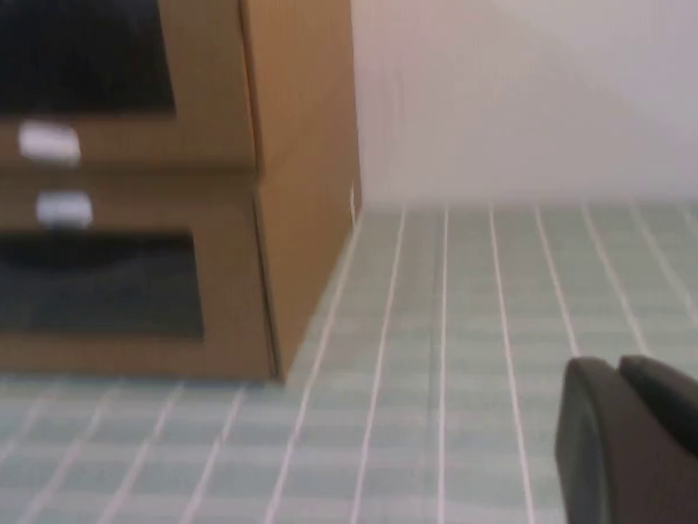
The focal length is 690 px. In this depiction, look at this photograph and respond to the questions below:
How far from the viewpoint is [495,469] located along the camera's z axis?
0.40 m

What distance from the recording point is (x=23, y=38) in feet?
1.40

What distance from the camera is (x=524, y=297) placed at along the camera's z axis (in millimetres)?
588

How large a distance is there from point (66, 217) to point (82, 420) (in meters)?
0.14

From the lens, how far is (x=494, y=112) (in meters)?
0.75

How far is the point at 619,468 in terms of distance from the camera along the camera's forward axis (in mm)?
79

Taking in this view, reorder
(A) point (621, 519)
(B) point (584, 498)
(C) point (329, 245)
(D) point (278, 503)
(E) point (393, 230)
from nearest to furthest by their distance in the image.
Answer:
(A) point (621, 519) < (B) point (584, 498) < (D) point (278, 503) < (C) point (329, 245) < (E) point (393, 230)

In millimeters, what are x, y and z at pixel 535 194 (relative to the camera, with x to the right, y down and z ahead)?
(207, -76, 782)

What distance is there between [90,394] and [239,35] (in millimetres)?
279

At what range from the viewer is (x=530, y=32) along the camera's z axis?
715 millimetres

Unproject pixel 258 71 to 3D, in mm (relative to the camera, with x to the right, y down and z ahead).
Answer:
(-57, -120, 442)

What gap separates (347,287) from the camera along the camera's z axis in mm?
632

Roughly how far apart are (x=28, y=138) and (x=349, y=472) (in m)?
0.30

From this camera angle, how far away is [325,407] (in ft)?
1.54

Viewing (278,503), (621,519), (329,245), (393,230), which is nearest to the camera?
(621,519)

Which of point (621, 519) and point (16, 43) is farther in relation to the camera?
point (16, 43)

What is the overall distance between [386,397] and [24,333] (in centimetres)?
27.6

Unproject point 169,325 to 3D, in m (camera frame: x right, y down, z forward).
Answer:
(-0.127, 0.045, 0.493)

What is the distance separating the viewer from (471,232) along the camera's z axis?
728 millimetres

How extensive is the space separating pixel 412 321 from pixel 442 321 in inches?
0.95

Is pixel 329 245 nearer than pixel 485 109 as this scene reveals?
Yes

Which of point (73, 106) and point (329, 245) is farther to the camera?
point (329, 245)

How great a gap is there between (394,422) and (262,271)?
0.13m
